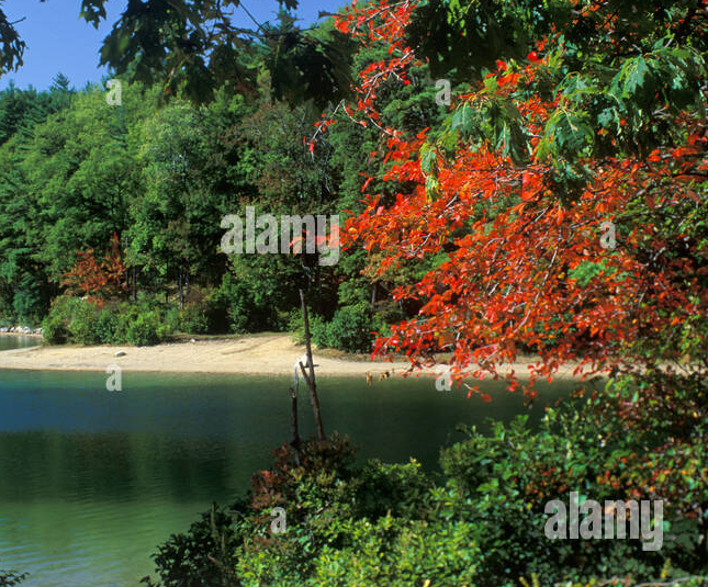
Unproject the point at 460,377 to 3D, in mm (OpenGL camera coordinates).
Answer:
(801, -644, -6936)

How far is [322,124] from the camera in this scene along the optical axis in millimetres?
5671

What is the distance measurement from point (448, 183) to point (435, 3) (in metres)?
2.75

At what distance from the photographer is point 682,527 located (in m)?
8.02

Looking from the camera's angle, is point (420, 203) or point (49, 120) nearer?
point (420, 203)

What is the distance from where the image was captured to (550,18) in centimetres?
420

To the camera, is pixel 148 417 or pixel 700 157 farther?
pixel 148 417

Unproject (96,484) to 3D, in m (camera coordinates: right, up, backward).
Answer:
(-4.62, -3.41, -15.68)

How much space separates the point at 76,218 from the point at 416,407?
34.9 meters

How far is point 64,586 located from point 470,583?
5.65m

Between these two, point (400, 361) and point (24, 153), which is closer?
point (400, 361)

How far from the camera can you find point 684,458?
20.2ft

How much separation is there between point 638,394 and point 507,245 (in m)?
1.42

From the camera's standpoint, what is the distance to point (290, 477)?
819 cm

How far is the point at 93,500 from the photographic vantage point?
47.0ft

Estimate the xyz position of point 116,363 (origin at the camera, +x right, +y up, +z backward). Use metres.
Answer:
(-10.91, -3.22, -40.31)

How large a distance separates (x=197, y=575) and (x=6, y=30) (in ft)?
17.1

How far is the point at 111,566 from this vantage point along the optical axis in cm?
1071

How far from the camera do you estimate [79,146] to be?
59660 millimetres

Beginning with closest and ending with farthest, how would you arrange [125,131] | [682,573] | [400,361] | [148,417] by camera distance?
[682,573]
[148,417]
[400,361]
[125,131]

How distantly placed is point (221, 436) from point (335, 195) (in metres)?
19.5

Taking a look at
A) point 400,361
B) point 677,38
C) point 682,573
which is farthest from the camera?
point 400,361

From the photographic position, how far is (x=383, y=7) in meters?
7.50
